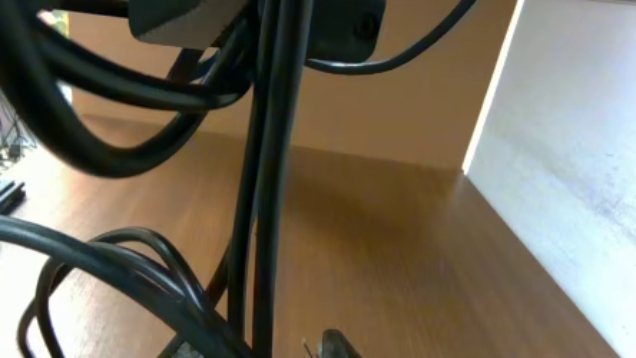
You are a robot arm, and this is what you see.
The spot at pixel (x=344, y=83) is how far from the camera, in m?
0.896
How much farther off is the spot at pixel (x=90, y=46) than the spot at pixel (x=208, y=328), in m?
0.743
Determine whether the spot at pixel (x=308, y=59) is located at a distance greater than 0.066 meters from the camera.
Yes
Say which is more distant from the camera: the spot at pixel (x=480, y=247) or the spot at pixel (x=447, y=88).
spot at pixel (x=447, y=88)
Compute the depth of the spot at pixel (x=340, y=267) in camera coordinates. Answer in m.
0.594
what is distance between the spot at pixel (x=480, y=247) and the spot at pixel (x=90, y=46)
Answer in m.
0.760
